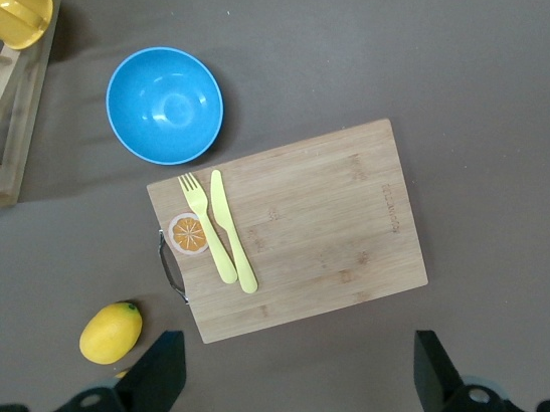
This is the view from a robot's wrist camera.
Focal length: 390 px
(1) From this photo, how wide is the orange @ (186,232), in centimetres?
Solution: 4 centimetres
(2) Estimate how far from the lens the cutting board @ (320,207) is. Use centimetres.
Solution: 52 centimetres
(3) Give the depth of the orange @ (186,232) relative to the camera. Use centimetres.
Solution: 51 centimetres
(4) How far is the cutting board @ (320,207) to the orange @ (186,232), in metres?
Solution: 0.18 metres
